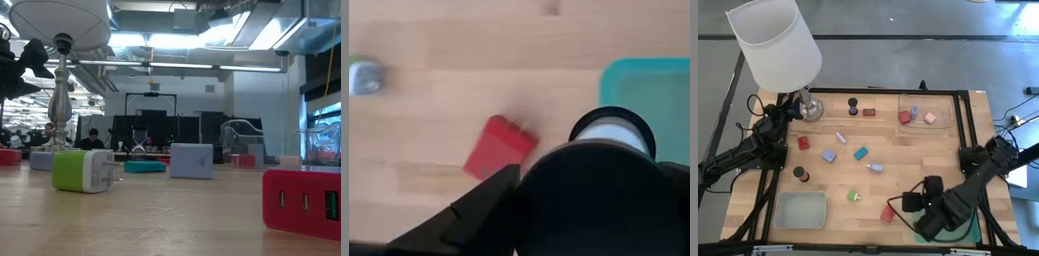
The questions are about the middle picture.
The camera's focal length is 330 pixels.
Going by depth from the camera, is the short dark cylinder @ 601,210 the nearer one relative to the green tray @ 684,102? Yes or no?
yes
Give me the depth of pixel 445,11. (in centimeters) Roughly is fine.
The depth is 32 centimeters.
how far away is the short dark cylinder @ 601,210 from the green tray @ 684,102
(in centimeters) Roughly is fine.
My estimate is 22 centimeters.
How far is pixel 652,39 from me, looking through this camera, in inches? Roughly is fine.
That's 10 inches.
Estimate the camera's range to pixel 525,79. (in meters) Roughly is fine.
0.30 meters or so.
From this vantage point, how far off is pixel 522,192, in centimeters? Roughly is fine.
The depth is 9 centimeters.
